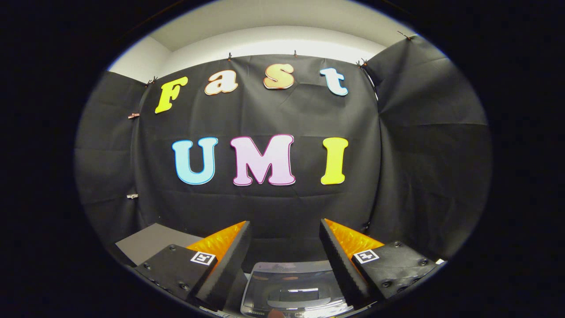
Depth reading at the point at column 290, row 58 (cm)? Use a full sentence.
The camera is separated from the point at column 290, row 58 by 71.8cm.
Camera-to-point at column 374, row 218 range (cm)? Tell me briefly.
The point at column 374, row 218 sits 78.5cm from the camera.
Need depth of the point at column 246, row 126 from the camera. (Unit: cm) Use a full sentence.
The photo places the point at column 246, row 126 at a depth of 73.0cm.
